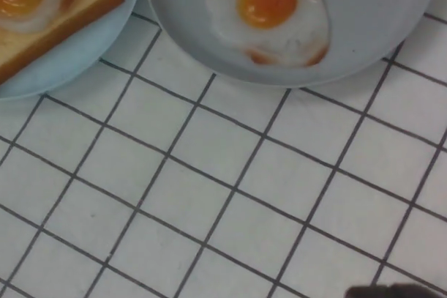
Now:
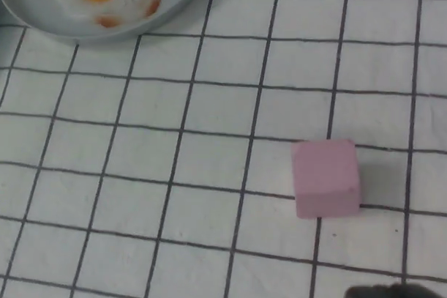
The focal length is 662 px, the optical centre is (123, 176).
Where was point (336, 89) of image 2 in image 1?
out of view
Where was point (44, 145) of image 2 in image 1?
[149, 184]
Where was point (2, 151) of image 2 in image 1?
[100, 174]
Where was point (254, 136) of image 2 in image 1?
[386, 262]
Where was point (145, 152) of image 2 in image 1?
[259, 235]
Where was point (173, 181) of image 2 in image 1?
[280, 282]
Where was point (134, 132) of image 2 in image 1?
[253, 207]
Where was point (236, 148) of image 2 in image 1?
[362, 269]
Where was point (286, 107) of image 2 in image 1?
[433, 241]
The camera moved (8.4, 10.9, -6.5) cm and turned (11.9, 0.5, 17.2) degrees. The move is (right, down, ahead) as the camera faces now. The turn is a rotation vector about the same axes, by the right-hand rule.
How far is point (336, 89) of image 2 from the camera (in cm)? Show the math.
Match in image 1: out of view, so can't triangulate
Depth: about 44.3 cm
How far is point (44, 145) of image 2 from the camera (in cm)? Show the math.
Match in image 1: (149, 184)
Lens distortion: small
Corrected for the turn = (149, 184) rotated by (-11.9, -0.5, -17.2) degrees = (166, 314)
Disparity in y = 314 - 145 = 169 px
Pixels from centre = 314 - 176 = 138 px
Depth = (focal length * move down - pixels from centre * move ahead) / disparity = (662 * 10.9 - 138 * (-6.5)) / 169 = (7215.8 - (-897)) / 169 = 8112.8 / 169 = 48.0 cm
